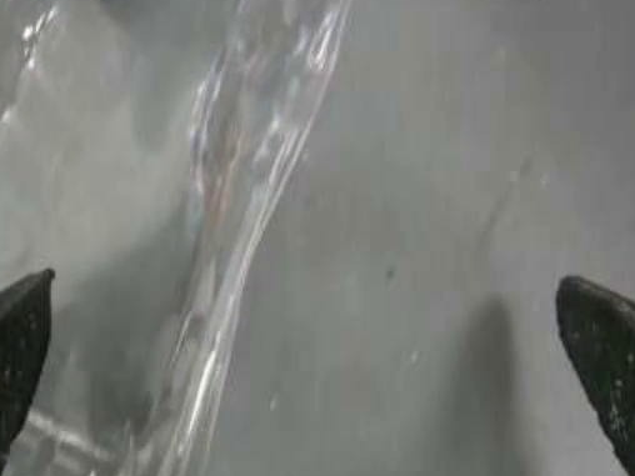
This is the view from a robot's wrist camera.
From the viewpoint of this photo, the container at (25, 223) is 14.7 cm away.
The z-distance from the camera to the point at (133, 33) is 16.4 cm.
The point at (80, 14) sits 16.5 cm from the camera.
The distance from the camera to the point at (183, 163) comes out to 15.3 cm.
